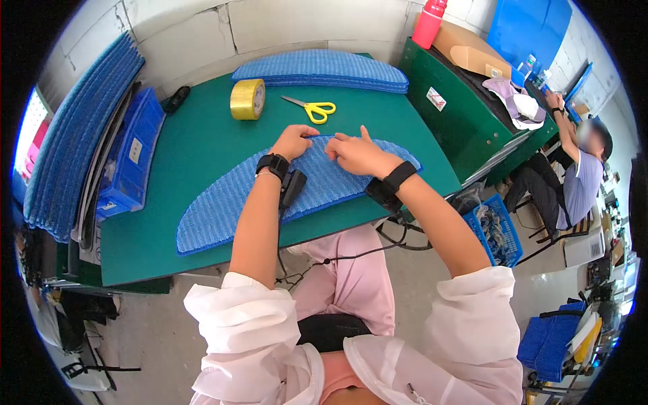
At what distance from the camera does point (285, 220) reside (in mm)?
350

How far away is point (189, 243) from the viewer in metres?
0.31

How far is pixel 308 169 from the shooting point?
398mm

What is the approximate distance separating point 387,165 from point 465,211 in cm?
109.0

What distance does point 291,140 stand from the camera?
0.36m

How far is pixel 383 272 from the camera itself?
474mm

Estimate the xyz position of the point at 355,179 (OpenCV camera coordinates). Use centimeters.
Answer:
(4.8, -4.7, 38.6)

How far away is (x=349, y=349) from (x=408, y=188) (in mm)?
247

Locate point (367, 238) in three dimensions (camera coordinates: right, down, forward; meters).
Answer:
(0.090, 0.081, 0.486)

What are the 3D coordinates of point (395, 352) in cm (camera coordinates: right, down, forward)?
(8.9, 19.7, 21.5)

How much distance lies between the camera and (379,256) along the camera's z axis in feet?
1.54

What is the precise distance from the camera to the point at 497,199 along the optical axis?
1066mm

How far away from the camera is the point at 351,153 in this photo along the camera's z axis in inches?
13.19

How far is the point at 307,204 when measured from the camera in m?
0.36

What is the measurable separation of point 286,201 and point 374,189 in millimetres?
149
